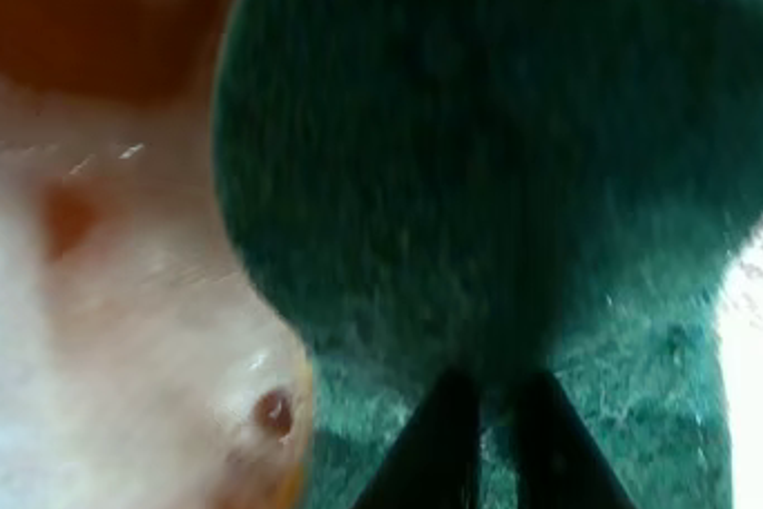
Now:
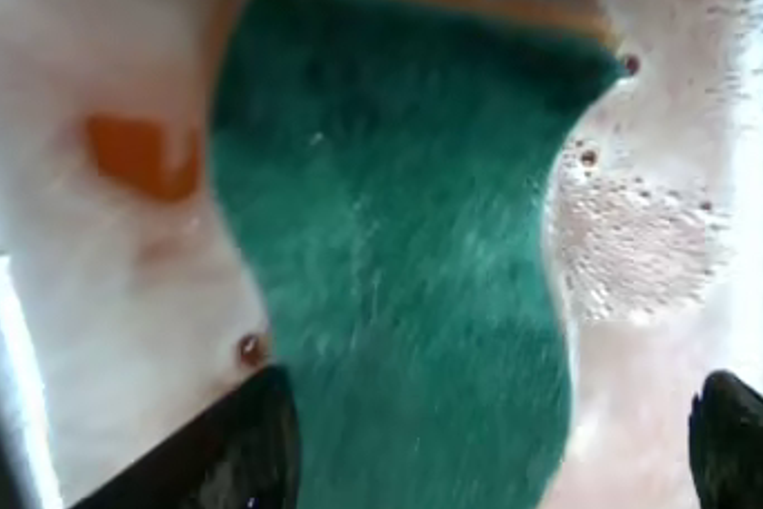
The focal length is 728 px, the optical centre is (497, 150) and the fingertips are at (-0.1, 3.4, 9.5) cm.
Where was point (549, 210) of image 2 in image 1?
[756, 253]
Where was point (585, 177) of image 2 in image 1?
out of view
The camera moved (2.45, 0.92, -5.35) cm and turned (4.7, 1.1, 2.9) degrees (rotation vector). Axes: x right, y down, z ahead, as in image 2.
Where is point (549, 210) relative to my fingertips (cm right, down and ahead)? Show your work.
Same point in image 1: (756, 253)
Lens distortion: small
Corrected for the turn = (756, 253) rotated by (-4.7, -1.1, -2.9) degrees = (750, 301)
Shift in x = 750 - 549 = 201 px
Pixels from centre = 750 - 497 = 253 px
Depth = (focal length * move right - pixels from centre * move ahead) / shift = (728 * 2.45 - 253 * (-5.35)) / 201 = (1783.6 - (-1353.55)) / 201 = 3137.15 / 201 = 15.6 cm
Right of the camera = (x - centre x) * depth / focal length = (549 - 497) * 15.6 / 728 = 1.1 cm
Down from the camera = (y - centre y) * depth / focal length = (210 - 150) * 15.6 / 728 = 1.3 cm
Offset = (right, down, depth) - fingertips = (1.1, 1.3, 15.6) - (-0.1, 3.4, 9.5) = (1.2, -2.1, 6.1) cm
Between the fingers? no
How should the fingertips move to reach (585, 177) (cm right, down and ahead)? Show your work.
Same point in image 1: out of view, so can't triangulate
Depth by eye: about 16.3 cm
Right of the camera = (x - centre x) * depth / focal length = (585 - 497) * 16.3 / 728 = 2.0 cm
Down from the camera = (y - centre y) * depth / focal length = (177 - 150) * 16.3 / 728 = 0.6 cm
Offset = (right, down, depth) - fingertips = (2.0, 0.6, 16.3) - (-0.1, 3.4, 9.5) = (2.1, -2.8, 6.8) cm
Between the fingers? no
